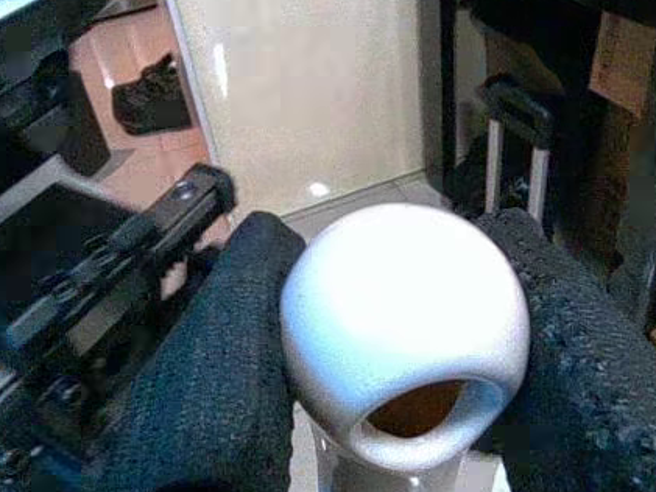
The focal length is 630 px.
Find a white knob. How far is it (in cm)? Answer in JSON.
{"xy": [405, 329], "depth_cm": 6.6}
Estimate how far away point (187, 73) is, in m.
1.356
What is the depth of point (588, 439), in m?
0.062
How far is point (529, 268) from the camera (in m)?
0.077
